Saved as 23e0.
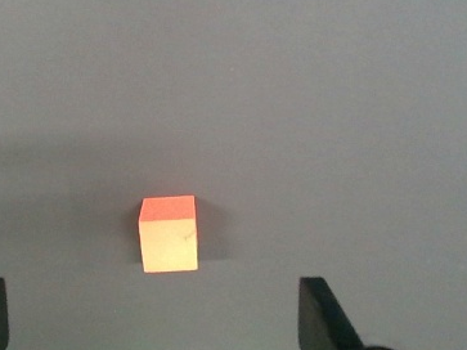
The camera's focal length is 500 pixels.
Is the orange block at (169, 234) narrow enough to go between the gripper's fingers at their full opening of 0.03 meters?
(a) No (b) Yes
(a) No
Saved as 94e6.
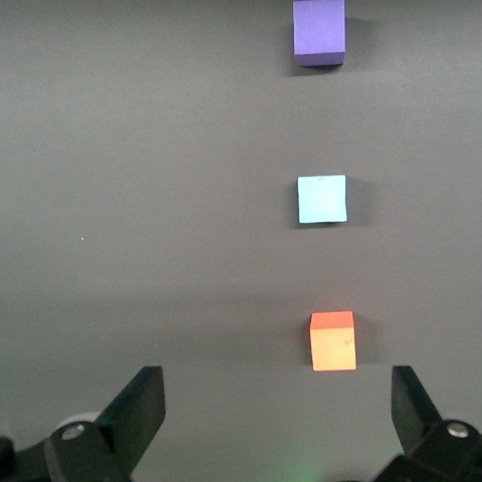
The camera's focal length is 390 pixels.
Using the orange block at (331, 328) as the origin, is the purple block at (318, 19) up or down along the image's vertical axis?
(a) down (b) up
(b) up
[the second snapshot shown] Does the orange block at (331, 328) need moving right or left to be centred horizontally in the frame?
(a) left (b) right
(a) left
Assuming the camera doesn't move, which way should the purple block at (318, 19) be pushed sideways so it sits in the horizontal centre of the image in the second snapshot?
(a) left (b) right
(a) left
